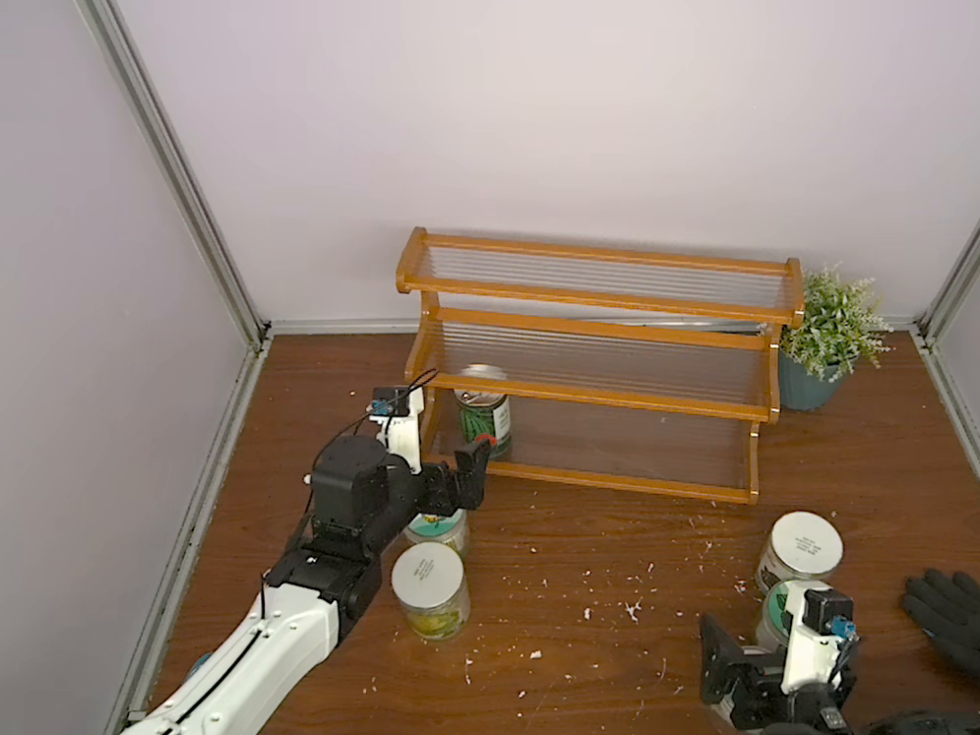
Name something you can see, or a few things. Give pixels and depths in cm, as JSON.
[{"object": "small potted green plant", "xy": [842, 332], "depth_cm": 98.1}]
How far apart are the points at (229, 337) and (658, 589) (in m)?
0.832
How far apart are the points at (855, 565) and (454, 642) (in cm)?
53.7
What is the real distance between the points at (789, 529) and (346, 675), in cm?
56.9
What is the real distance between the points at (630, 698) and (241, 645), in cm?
48.7
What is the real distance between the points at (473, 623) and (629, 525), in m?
0.247
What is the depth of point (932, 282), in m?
1.194
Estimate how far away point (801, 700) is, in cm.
59.0
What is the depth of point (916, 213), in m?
1.081
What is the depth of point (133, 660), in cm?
93.2
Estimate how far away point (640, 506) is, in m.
1.012
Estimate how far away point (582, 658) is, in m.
0.878
